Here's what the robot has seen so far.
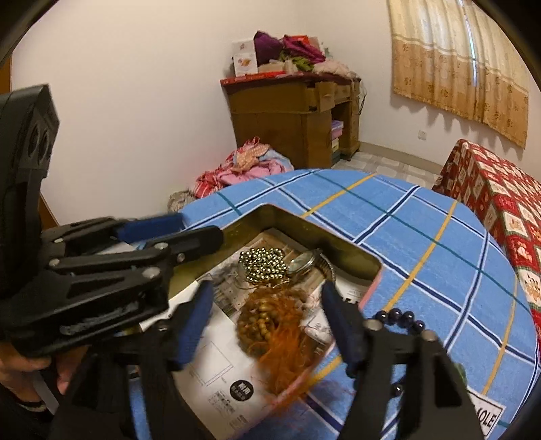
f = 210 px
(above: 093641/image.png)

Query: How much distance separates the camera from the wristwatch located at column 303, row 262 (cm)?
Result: The wristwatch located at column 303, row 262 sits about 19.4 centimeters away.
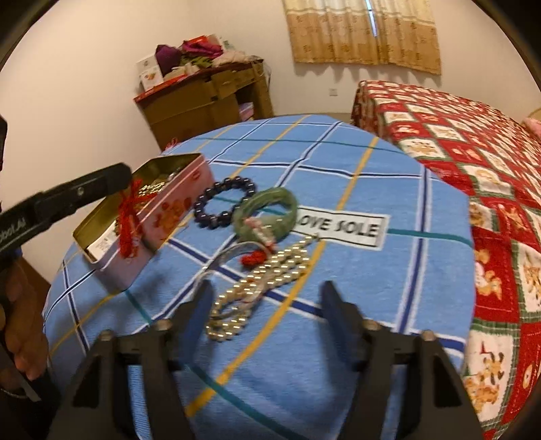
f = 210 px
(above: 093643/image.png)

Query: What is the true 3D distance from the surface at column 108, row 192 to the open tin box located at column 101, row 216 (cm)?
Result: Straight line: 22.3 centimeters.
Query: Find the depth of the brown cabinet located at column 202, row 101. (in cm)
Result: 100.8 centimeters, roughly.
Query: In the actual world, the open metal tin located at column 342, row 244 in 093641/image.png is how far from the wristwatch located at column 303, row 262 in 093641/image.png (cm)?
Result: My estimate is 4.1 centimeters.
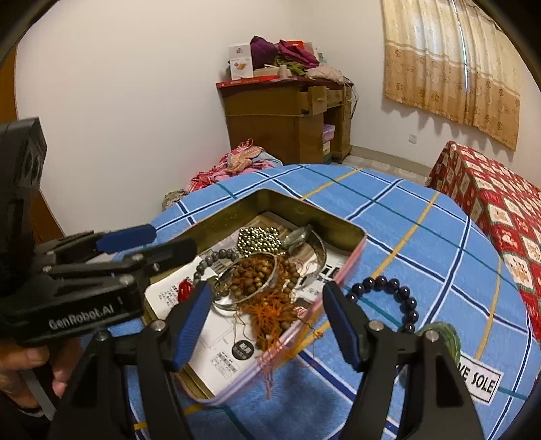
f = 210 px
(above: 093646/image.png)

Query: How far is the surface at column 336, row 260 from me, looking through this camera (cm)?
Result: Roughly 21.0 centimeters from the viewpoint.
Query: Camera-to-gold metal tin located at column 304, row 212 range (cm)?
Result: 23.6 centimeters or so.
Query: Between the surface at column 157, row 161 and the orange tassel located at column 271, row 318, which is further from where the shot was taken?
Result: The surface at column 157, row 161 is further away.
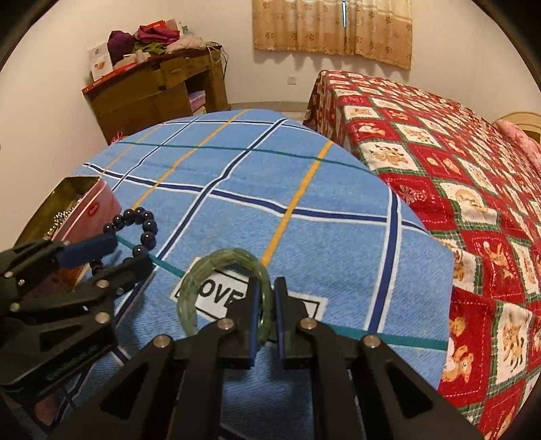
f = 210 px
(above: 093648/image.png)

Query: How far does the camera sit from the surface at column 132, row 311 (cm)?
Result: That's 12.1 centimeters.
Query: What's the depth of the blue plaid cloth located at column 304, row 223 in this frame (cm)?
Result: That's 14.5 centimeters.
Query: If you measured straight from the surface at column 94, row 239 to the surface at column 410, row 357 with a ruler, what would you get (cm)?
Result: Somewhere around 22.3 centimeters.
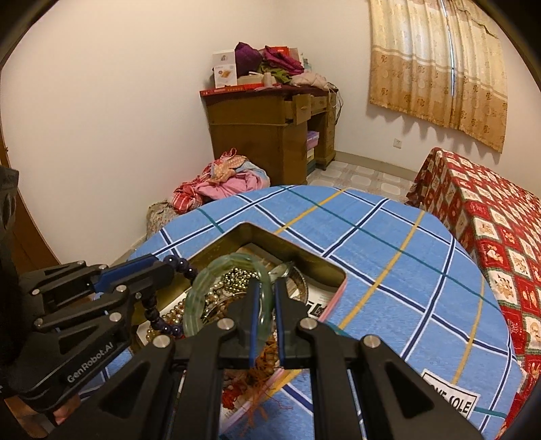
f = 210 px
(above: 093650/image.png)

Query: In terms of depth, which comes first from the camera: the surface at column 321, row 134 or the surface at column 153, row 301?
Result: The closer one is the surface at column 153, row 301.
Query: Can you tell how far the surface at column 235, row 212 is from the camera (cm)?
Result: Estimated at 34.2 centimeters.
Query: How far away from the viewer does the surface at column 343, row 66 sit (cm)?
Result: Around 140.3 centimeters.
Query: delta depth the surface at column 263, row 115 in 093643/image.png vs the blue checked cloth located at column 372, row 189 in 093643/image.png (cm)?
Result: The gap is 159.5 centimeters.
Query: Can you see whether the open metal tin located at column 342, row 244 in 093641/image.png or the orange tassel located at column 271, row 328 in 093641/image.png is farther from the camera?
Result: The open metal tin is the farther one.
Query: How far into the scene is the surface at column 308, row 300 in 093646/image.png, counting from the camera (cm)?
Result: 18.0 centimeters, roughly.
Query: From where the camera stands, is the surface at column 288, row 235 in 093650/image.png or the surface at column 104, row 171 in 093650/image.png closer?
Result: The closer one is the surface at column 288, row 235 in 093650/image.png.
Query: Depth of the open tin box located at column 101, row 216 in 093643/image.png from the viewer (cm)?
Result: 25.6 centimeters, roughly.
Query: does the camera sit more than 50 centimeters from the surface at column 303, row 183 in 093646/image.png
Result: No
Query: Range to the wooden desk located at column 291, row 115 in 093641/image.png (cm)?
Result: About 99.5 centimeters from the camera.
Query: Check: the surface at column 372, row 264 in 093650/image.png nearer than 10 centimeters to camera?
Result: No
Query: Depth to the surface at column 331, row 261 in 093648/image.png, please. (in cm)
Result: Looks like 12.0 centimeters.
